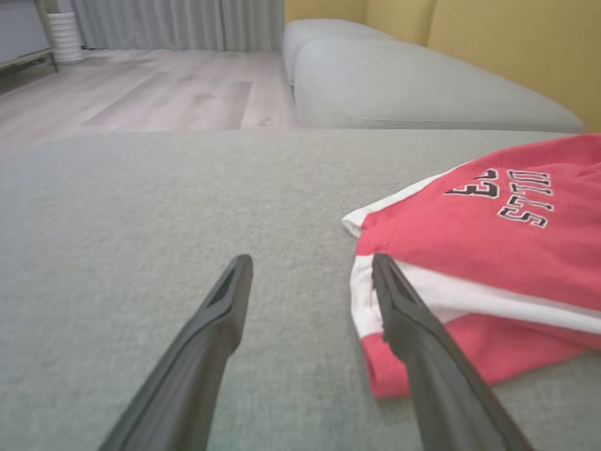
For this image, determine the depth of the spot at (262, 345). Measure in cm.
14.2 cm.
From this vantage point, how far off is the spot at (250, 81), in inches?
84.4 in.
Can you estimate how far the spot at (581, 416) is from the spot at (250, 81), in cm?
233.6 cm.
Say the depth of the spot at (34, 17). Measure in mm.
2050 mm.
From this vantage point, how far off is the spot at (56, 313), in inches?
6.1 in.
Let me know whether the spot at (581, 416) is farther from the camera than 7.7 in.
No.
